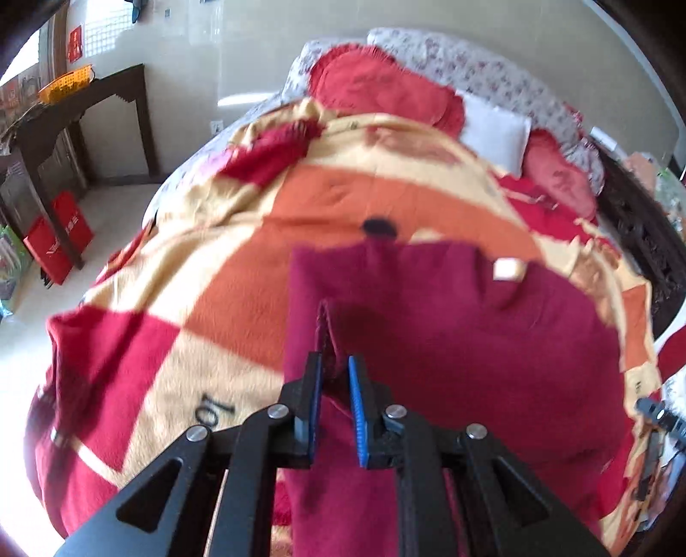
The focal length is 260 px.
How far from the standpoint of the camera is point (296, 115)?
1.276ft

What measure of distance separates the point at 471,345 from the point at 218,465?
197 mm

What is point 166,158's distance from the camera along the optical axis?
4.058 feet

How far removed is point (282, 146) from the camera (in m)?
0.28

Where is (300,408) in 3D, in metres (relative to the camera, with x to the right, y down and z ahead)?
(-0.010, 0.038, 0.081)

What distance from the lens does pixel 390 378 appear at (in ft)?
0.55

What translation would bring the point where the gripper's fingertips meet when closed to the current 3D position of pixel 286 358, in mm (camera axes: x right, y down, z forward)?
(-30, 8, 37)

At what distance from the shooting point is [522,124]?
21.49 inches

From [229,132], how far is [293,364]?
2.028 feet

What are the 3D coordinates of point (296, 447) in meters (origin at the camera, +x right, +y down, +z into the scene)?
(-0.010, 0.046, 0.067)

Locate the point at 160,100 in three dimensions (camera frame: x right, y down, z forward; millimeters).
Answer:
(-943, -1063, 917)

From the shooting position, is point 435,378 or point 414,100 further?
point 414,100

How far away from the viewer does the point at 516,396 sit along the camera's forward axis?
0.17 metres

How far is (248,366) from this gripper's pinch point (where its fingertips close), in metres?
0.07

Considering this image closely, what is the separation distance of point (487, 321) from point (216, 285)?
0.24 m

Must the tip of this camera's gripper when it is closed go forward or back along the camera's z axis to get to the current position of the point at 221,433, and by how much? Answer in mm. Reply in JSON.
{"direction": "back", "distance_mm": 59}

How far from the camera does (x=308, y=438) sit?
7.0 cm

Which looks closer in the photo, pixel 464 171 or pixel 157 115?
pixel 464 171

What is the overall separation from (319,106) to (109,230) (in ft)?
4.43

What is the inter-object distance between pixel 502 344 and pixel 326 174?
0.25 metres

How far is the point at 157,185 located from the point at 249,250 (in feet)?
5.17

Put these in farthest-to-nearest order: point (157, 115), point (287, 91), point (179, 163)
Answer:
point (179, 163) > point (157, 115) > point (287, 91)

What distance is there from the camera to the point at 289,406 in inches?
3.25

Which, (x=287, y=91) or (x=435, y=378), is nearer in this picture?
(x=435, y=378)

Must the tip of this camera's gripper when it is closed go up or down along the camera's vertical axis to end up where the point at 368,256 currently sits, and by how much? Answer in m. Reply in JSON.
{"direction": "up", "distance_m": 0.067}

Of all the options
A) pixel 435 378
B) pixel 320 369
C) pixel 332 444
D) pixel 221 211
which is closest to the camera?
pixel 320 369

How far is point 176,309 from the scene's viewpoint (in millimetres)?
182
